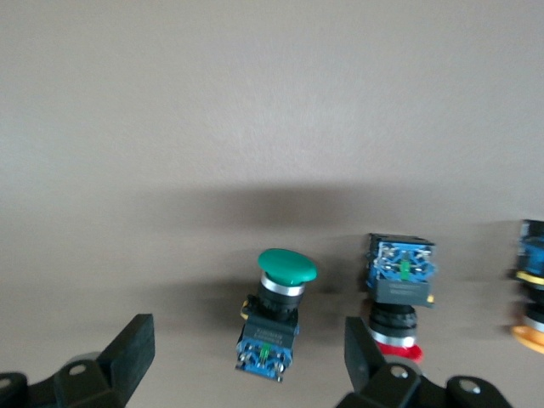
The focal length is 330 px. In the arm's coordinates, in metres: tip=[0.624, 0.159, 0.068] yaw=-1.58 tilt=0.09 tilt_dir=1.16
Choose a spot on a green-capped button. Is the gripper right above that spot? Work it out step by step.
Green-capped button: pixel (287, 268)
Going straight down, the gripper lands at: (261, 294)
Gap right in the image ~ 0.017 m
Gap up in the image ~ 0.017 m
Image right, in the arm's axes = (cos(yaw), sin(yaw)) = (cos(-1.58), sin(-1.58)) = (-0.009, -1.000)
Image up, in the arm's axes = (-sin(yaw), cos(yaw)) = (1.000, -0.009)
Move = gap right * image right + gap up * image up = 0.017 * (-0.009, -1.000) + 0.017 * (1.000, -0.009) = (0.017, -0.017) m
Target = tip + move = (0.624, 0.159) + (0.017, -0.017) = (0.641, 0.142) m
Distance to move = sqrt(0.017**2 + (-0.017)**2) = 0.024 m
Lined up (within 0.02 m)? 0.024 >= 0.02, so no
